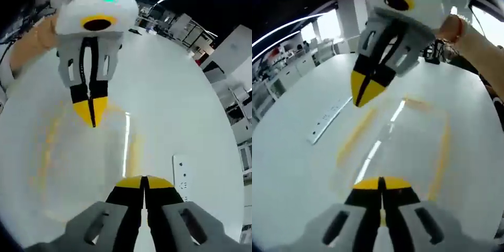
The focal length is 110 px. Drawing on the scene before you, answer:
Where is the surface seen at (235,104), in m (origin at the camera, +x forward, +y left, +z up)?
(1.982, -3.108, 0.657)

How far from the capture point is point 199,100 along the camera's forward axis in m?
0.49

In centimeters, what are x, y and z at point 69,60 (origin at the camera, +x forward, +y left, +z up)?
(10.0, 6.9, 7.5)

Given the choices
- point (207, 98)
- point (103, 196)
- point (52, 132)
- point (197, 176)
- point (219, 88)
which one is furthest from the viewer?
point (219, 88)

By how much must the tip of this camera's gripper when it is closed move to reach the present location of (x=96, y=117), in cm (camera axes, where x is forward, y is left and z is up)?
(3.0, 7.2, 7.0)

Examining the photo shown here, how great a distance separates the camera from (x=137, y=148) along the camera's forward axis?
0.847 ft

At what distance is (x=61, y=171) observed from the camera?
18.4 cm

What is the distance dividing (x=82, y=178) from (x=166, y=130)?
25.3cm

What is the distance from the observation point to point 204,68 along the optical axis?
2.12 metres

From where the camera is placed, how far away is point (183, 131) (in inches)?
13.07

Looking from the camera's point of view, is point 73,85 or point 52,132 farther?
point 52,132

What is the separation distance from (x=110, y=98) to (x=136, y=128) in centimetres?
11.2

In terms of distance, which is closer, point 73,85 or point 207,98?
point 73,85

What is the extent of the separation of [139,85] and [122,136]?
20.8 cm

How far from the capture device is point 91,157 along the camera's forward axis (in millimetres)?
218

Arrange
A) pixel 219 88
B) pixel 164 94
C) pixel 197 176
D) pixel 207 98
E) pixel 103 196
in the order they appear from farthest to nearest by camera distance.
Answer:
1. pixel 219 88
2. pixel 207 98
3. pixel 164 94
4. pixel 197 176
5. pixel 103 196

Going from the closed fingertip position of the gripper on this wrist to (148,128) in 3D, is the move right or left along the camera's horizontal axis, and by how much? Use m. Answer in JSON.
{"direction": "right", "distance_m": 0.029}

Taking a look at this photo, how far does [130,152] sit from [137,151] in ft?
0.05

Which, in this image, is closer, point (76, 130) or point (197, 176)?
point (76, 130)

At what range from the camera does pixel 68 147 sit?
211 mm

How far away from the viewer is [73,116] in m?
0.25

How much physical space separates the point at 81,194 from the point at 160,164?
19.8cm

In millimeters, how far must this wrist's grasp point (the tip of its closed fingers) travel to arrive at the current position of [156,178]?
28

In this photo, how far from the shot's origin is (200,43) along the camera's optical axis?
12.519 feet

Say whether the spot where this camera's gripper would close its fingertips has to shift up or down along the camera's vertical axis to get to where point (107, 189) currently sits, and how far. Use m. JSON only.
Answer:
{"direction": "down", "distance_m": 0.069}

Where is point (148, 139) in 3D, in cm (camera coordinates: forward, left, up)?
(27.9, -5.7, -3.4)

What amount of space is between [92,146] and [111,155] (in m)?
0.04
